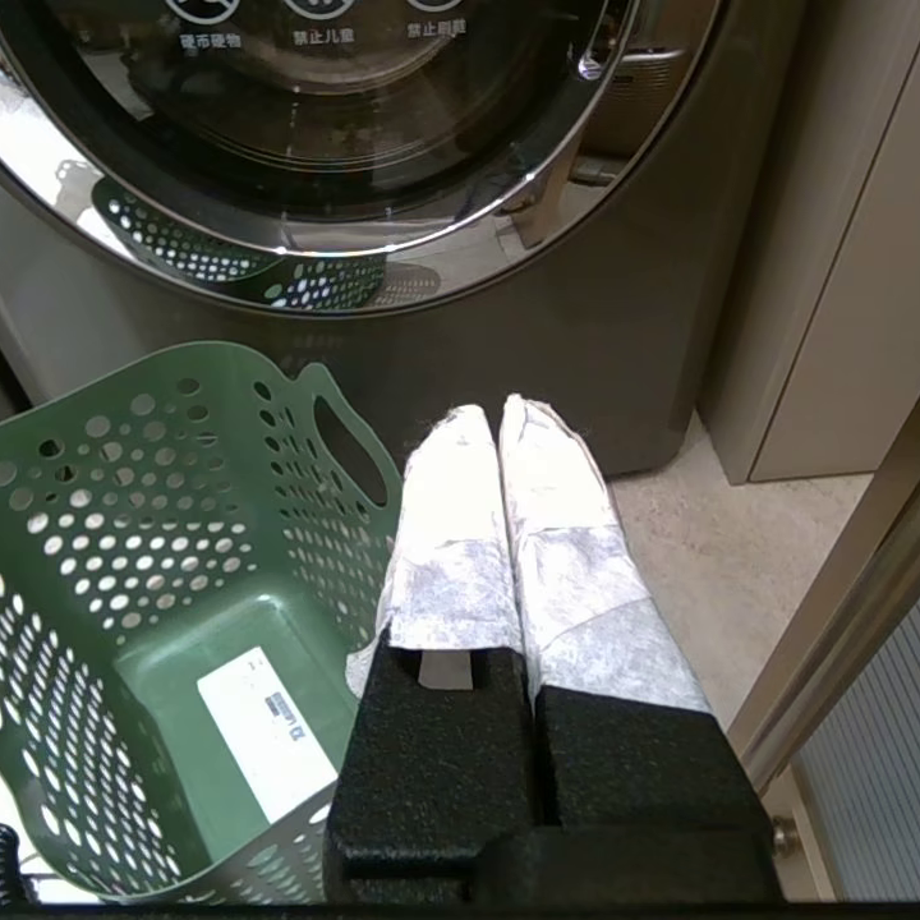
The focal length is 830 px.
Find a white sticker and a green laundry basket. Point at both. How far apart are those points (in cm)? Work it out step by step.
White sticker: pixel (262, 723), depth ≈ 74.9 cm
Green laundry basket: pixel (160, 538), depth ≈ 74.5 cm
Gap in the image plane ≈ 19.1 cm
Depth gap = 74.9 − 74.5 = 0.4 cm
Total distance = √(gap in the image plane² + depth gap²) = √(19.1² + 0.4²) = 19.1 cm
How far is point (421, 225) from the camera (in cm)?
61.4
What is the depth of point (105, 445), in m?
0.656
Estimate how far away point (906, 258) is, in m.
0.659
